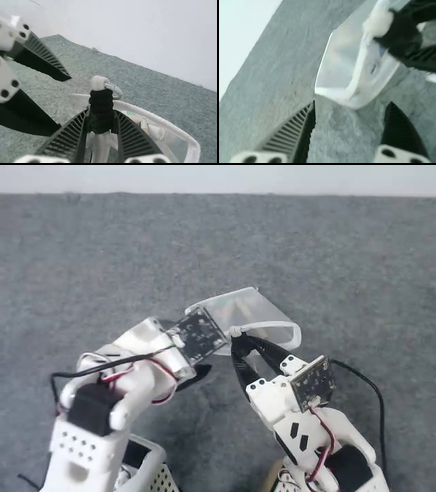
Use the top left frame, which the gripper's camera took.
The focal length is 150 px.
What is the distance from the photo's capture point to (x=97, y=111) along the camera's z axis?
0.392 feet

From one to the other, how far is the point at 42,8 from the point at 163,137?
736 millimetres

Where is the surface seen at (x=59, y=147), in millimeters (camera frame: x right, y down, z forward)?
(-28, 36, 84)

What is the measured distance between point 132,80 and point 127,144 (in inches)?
14.72

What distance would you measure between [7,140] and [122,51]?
41.6 centimetres

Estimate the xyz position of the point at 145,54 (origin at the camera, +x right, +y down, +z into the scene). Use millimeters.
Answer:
(110, -90, 504)

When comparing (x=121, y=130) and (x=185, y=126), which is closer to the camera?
(x=121, y=130)

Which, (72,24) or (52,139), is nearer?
(52,139)

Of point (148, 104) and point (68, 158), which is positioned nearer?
point (68, 158)

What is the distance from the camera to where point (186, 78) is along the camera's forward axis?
1.505 feet

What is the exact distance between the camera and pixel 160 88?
0.43 m

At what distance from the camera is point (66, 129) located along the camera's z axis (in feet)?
0.33

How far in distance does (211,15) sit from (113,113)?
1.278 ft

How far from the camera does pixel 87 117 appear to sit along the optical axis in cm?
12.1

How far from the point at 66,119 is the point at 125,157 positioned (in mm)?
262

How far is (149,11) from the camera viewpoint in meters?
0.44

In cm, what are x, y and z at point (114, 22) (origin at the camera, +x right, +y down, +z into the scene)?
(0.9, -20.0, 52.2)

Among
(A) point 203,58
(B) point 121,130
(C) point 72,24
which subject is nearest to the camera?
(B) point 121,130

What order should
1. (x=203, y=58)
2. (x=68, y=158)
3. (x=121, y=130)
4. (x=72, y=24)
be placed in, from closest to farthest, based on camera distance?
(x=68, y=158), (x=121, y=130), (x=203, y=58), (x=72, y=24)

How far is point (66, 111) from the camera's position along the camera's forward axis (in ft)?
1.11

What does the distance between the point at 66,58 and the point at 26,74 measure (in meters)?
0.14

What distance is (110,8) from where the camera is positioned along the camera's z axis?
0.51m

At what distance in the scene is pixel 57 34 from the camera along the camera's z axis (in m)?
0.72
